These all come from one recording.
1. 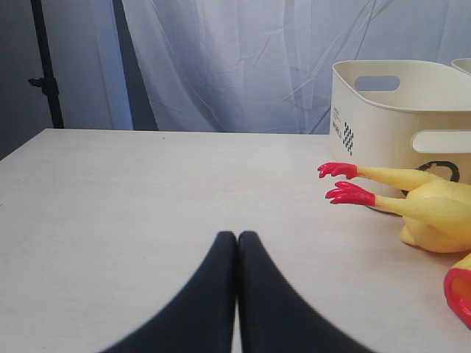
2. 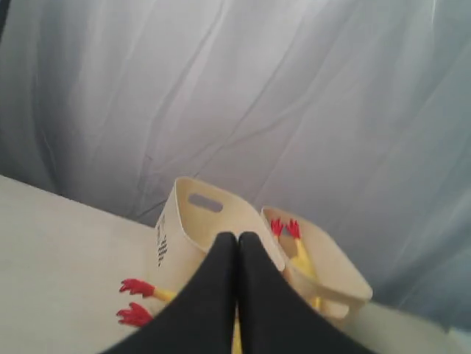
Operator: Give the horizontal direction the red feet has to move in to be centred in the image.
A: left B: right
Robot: B
